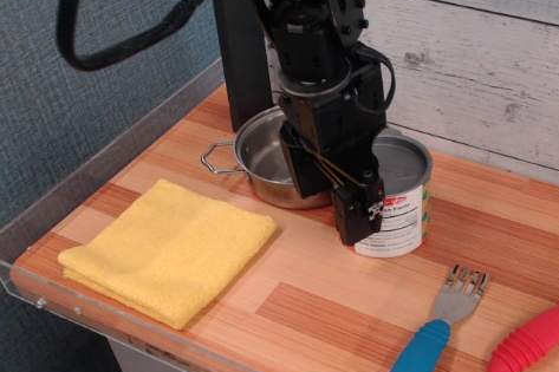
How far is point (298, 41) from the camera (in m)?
0.367
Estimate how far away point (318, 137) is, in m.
0.407
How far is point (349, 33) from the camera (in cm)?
37.3
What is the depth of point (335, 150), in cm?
41.5
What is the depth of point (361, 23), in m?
0.390
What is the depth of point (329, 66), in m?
0.375
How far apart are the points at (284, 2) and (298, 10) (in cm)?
1.2
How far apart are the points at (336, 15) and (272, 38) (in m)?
0.045
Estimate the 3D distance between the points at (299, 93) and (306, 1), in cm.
4.7
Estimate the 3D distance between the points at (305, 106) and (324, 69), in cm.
3.0
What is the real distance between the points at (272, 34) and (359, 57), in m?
0.050
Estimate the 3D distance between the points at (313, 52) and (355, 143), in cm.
6.5
